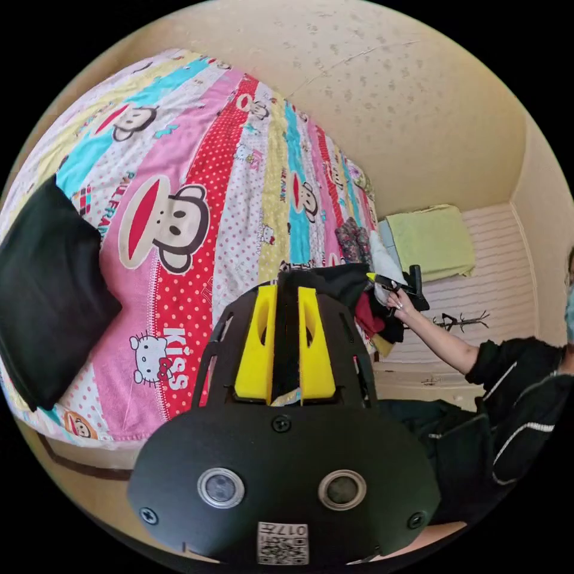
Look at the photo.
pixel 354,150 depth (from camera): 106 centimetres
pixel 208,161 distance from viewpoint: 31 centimetres
pixel 386,168 distance to camera: 120 centimetres
pixel 211,170 range from camera: 31 centimetres
viewer distance to pixel 295,171: 55 centimetres
